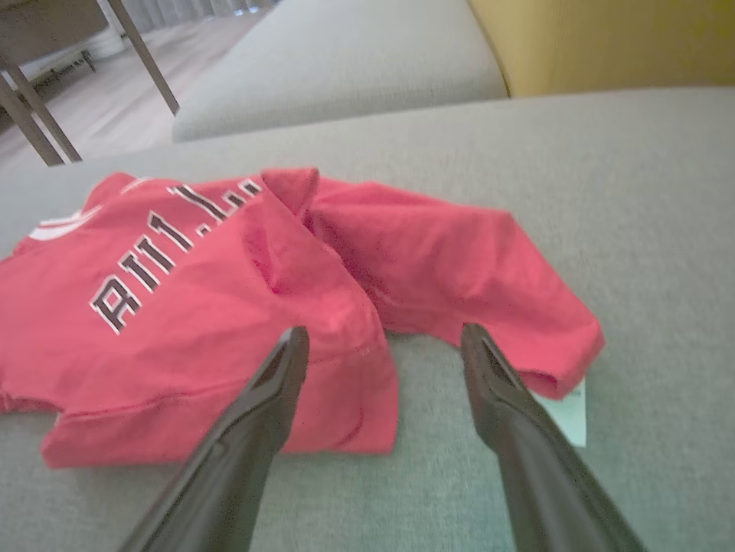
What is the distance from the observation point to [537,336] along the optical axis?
16.4 cm

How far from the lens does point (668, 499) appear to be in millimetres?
135

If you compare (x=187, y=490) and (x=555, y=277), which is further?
(x=555, y=277)

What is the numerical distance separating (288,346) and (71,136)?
2.300 m

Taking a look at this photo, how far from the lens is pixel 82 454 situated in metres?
0.162

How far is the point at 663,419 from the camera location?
153 mm

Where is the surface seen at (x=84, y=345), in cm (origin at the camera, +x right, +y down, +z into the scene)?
(-17.2, 4.2, 22.8)

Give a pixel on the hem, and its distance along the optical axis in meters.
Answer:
(561, 376), 0.146 meters

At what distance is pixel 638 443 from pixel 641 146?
0.798 feet

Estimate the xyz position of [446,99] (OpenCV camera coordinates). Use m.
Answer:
(0.117, -0.260, 0.572)

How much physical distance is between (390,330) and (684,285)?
0.160 metres

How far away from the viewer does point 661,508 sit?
0.437ft

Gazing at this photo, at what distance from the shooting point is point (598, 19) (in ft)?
1.450

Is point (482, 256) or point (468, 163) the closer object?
point (482, 256)

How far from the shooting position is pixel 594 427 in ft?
0.513

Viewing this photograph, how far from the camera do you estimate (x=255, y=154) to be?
0.388m

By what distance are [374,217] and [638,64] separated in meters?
0.487
